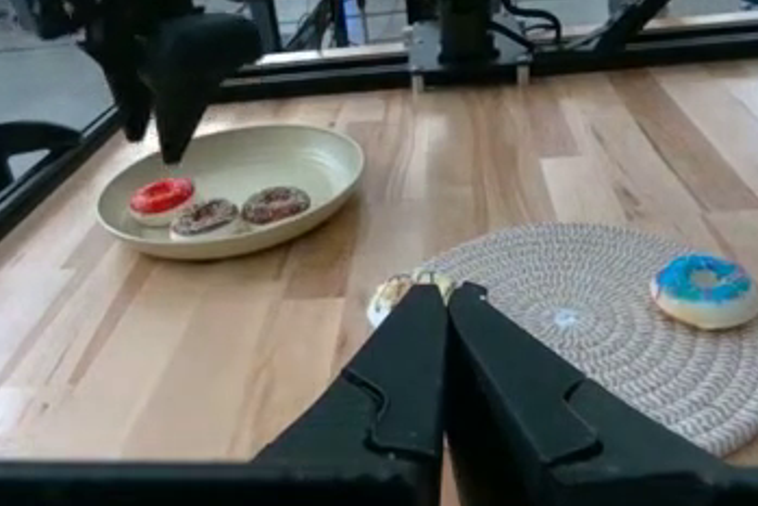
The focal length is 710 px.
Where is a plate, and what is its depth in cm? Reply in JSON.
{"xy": [239, 161], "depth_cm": 61.1}
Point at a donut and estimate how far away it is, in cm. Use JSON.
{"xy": [702, 285], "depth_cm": 35.2}
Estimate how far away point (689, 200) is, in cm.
48.2
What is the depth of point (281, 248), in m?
0.485
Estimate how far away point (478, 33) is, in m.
0.741
